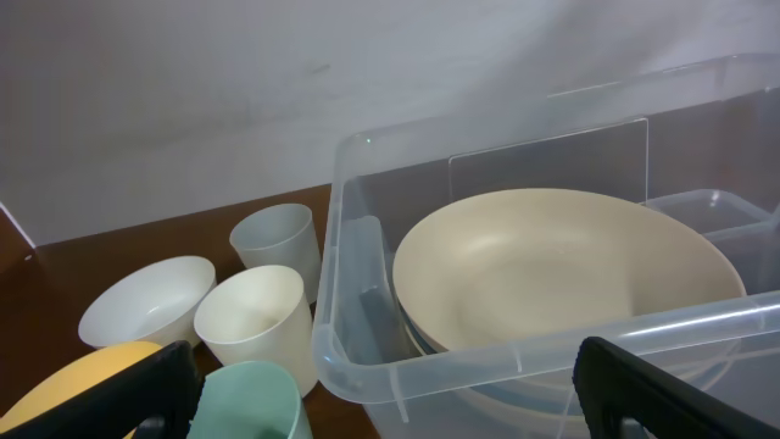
End effector frame, image vertical: up or down toward the green cup? Answer in a sentence.
In the wrist camera frame, the gripper points at the green cup by going down.
Compute the distance along the gripper's forward axis from the finger tips to the green cup. Answer in a sentence.
The remaining forward travel before the fingers are even with the green cup is 0.089 meters.
Should the TCP slide left or right to align with the green cup? Answer in a sentence.
Aligning the TCP with the green cup requires a shift to the left.
